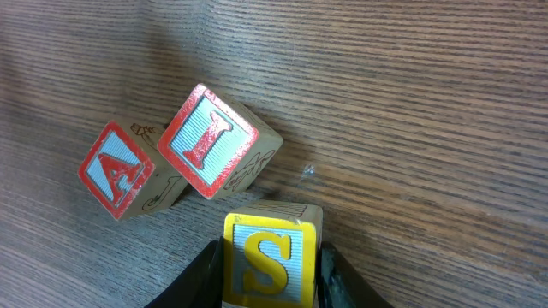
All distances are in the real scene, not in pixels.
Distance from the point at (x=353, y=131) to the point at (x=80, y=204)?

0.149 m.

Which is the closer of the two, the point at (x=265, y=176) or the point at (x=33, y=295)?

The point at (x=265, y=176).

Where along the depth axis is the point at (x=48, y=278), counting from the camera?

0.160 m.

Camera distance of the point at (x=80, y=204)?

0.153 m.

